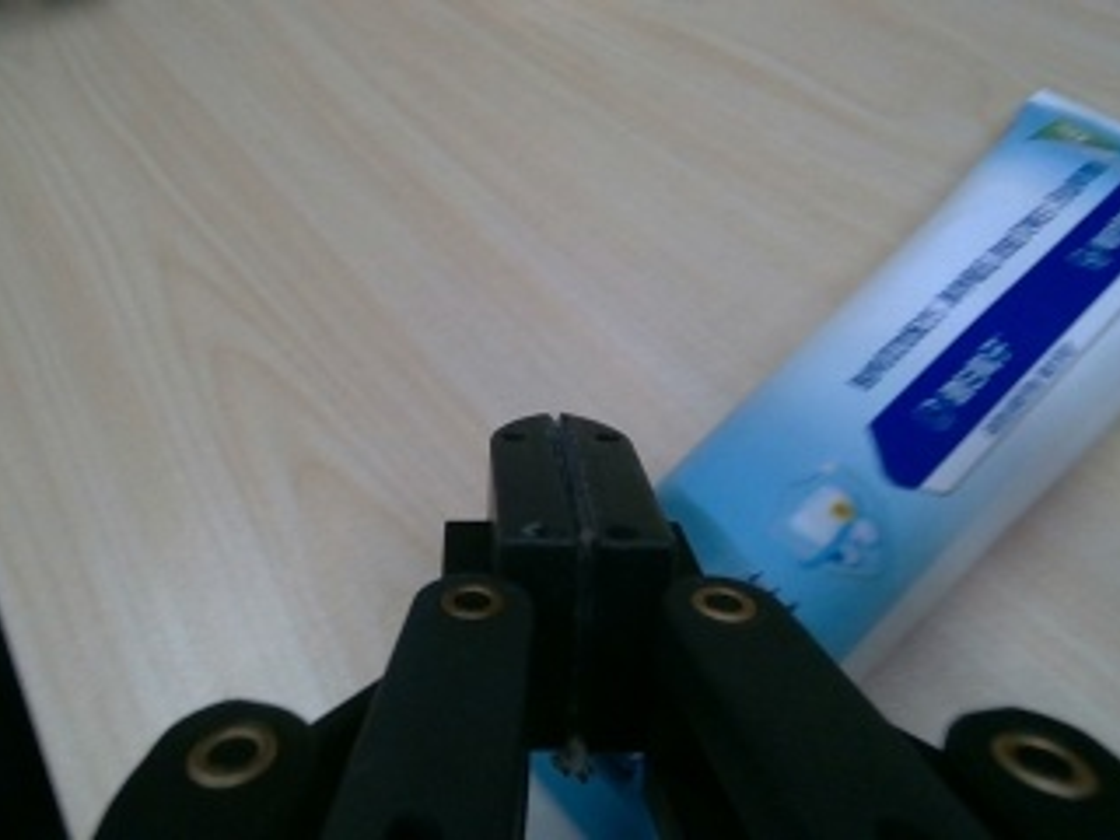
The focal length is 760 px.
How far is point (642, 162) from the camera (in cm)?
19.4
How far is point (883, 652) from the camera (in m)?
0.13
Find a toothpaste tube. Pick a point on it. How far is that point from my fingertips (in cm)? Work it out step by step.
Where the fingertips would meet: pixel (538, 464), depth ≈ 11.2 cm
Toothpaste tube: pixel (862, 477), depth ≈ 12.9 cm
Forward = object depth - fingertip depth = 12.9 - 11.2 = 1.7 cm
Right of the fingertips ≈ 5.7 cm
Down from the fingertips ≈ 0.3 cm
Total distance = √(forward² + right² + down²) = √(1.7² + 5.7² + 0.3²) = 6.0 cm
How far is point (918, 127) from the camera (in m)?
0.18
